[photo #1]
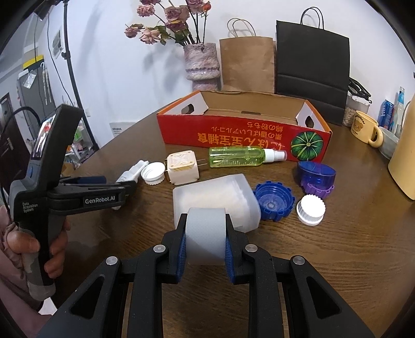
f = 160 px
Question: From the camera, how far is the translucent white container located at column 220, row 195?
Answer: 16.0cm.

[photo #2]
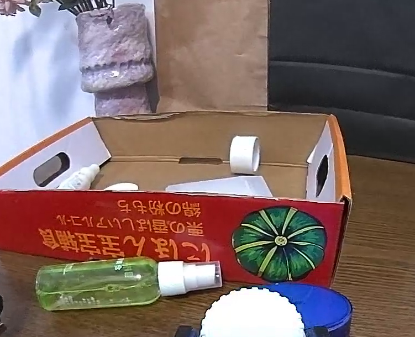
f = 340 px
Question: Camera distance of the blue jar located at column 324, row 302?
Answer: 16.4cm.

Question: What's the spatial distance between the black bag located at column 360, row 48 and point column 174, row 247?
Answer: 36.0cm.

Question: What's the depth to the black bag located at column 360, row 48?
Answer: 40.5cm.

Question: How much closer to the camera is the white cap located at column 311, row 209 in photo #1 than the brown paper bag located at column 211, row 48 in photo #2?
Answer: 36.6cm.

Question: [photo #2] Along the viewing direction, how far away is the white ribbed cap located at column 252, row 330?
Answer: 10.4cm.

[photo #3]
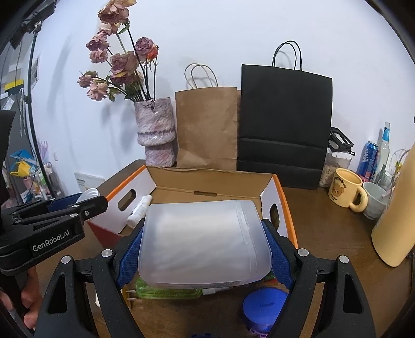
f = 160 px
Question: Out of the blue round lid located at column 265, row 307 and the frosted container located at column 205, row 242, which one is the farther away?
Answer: The blue round lid.

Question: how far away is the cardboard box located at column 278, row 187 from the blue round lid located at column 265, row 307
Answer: 21.5cm.

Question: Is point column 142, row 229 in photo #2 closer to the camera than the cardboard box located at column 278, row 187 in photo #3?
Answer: Yep.

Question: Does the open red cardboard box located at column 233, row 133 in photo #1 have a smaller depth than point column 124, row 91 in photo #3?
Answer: Yep.

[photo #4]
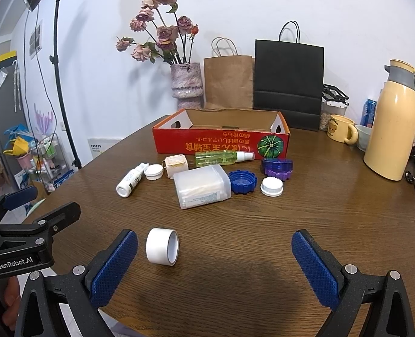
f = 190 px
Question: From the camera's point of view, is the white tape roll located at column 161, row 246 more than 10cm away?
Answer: Yep.

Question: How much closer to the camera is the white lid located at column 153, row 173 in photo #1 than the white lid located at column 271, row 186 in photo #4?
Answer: 6.4cm.

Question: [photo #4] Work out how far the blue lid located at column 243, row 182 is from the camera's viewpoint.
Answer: 31.7cm.

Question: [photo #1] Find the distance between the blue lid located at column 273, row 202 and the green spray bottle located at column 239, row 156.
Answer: 9.2cm.

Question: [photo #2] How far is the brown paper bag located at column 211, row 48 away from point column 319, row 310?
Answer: 45.8cm.

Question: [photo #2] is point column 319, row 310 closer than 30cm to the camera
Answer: Yep.

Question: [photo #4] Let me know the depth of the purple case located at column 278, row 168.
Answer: 33.3cm.

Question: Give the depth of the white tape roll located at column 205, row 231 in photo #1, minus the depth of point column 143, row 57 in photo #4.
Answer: -48.7cm.

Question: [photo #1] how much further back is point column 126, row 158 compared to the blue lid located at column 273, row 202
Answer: 13.9cm.

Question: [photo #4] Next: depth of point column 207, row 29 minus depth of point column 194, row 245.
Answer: 40.3cm.

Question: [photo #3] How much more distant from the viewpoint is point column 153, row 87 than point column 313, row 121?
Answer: 17.9cm.

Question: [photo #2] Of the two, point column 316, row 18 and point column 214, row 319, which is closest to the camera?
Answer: Point column 214, row 319.

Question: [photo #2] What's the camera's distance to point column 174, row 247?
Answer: 22.6cm.

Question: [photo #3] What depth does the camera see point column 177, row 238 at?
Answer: 9.3cm.

